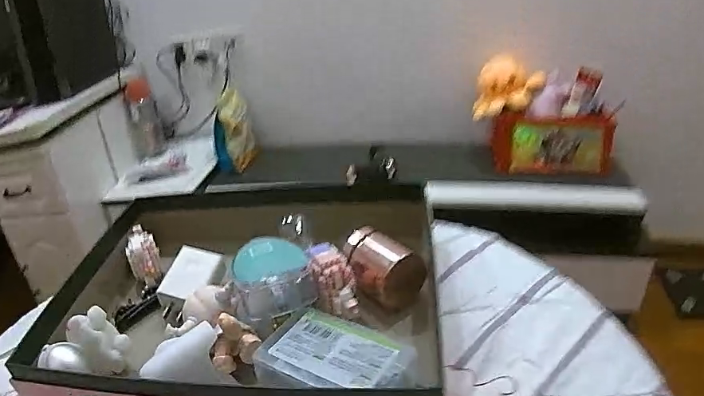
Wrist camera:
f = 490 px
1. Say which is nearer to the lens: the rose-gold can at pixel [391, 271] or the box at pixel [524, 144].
the rose-gold can
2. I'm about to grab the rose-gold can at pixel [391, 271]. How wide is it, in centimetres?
4.3 centimetres
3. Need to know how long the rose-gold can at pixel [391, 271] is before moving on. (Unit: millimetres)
66 millimetres
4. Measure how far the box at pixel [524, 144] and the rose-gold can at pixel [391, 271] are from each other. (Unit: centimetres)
101.6 centimetres
